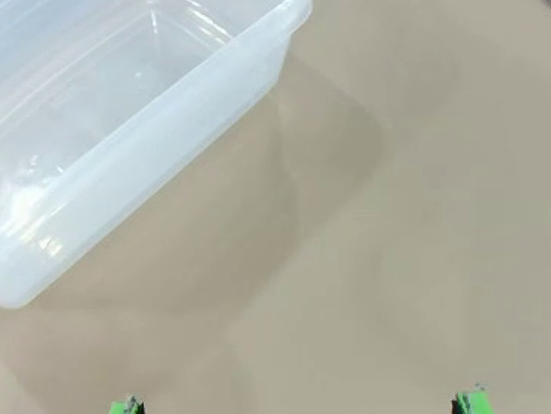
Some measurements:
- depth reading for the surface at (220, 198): 408 millimetres
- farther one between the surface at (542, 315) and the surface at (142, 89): the surface at (142, 89)
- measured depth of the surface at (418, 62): 478 millimetres
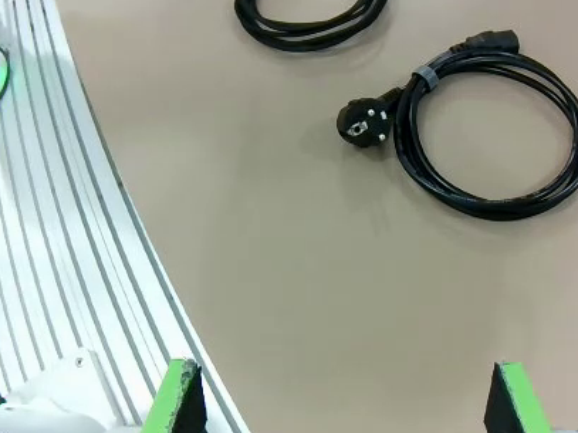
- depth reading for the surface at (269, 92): 433 millimetres
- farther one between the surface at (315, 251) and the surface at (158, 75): the surface at (158, 75)
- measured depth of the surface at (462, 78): 401 millimetres
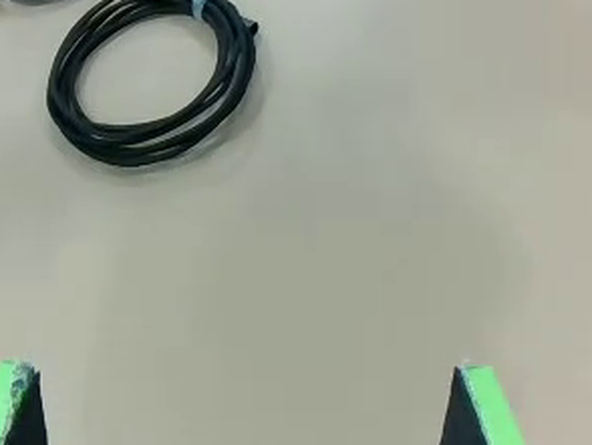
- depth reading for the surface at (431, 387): 358 millimetres
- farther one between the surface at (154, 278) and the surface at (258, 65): the surface at (258, 65)
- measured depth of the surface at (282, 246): 409 millimetres
